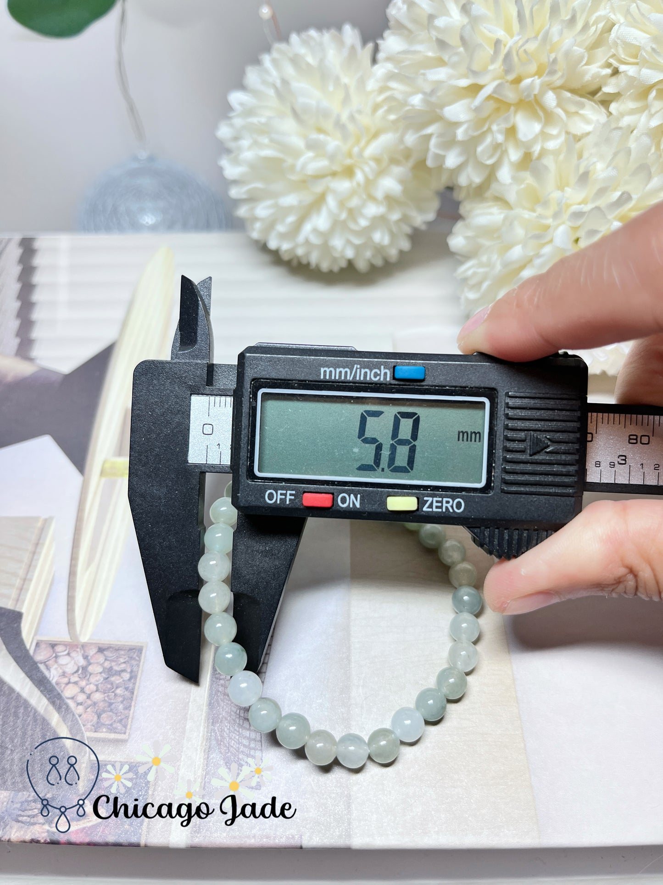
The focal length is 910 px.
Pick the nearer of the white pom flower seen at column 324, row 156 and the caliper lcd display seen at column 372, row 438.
Looks like the caliper lcd display.

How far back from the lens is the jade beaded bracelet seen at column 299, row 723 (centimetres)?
Roughly 16.8 centimetres from the viewpoint.

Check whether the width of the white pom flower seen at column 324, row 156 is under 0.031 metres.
no

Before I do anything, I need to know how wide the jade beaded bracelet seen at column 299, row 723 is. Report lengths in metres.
Roughly 0.050 metres.

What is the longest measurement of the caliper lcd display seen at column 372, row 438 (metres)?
0.042 metres.

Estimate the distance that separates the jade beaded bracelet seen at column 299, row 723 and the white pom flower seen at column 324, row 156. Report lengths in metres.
approx 0.124 metres

